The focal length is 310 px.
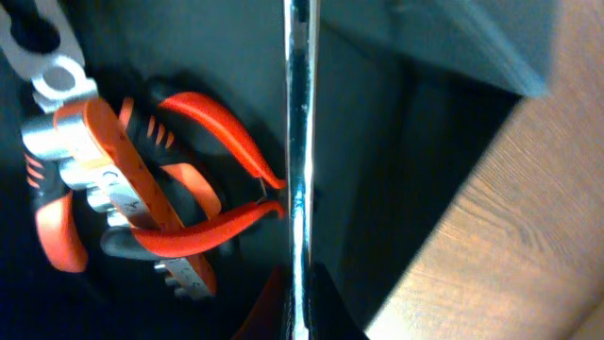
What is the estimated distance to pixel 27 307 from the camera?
0.14 m

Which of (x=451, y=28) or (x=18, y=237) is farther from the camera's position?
(x=18, y=237)

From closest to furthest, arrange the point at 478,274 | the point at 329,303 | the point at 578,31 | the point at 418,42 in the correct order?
the point at 329,303, the point at 418,42, the point at 578,31, the point at 478,274

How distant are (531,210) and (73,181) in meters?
0.39

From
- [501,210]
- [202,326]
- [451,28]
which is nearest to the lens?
[451,28]

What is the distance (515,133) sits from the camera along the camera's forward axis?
0.25 meters

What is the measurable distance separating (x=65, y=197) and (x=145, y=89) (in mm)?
54

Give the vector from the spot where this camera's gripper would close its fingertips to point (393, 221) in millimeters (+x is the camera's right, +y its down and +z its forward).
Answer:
(42, -10, 45)

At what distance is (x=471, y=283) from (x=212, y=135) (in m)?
0.32

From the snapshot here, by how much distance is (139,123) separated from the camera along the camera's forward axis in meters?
0.12

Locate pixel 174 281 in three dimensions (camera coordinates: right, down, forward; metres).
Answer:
(-0.068, 0.059, 0.161)

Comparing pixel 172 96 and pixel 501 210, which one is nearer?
pixel 172 96

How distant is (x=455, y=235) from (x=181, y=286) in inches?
9.24

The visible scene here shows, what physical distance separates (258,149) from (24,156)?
9.7 centimetres

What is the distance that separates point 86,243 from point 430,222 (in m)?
0.15

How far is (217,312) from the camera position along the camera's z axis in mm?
187

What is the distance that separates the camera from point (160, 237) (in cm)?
12.1

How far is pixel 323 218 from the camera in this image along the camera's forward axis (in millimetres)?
184

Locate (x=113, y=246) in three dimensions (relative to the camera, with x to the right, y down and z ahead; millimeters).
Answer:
(-70, 28, 113)

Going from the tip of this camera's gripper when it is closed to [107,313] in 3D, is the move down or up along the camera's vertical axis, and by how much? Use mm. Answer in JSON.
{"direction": "down", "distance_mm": 39}

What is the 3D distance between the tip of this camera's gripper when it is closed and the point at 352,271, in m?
0.06

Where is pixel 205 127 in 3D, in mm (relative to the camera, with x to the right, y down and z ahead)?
(-47, -21, 149)

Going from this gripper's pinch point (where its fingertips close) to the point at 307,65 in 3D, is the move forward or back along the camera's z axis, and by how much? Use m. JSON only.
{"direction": "back", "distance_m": 0.033}

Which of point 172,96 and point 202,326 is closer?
point 172,96

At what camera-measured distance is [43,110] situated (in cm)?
11.8

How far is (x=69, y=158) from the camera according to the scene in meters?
0.11

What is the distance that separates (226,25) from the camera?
0.14m
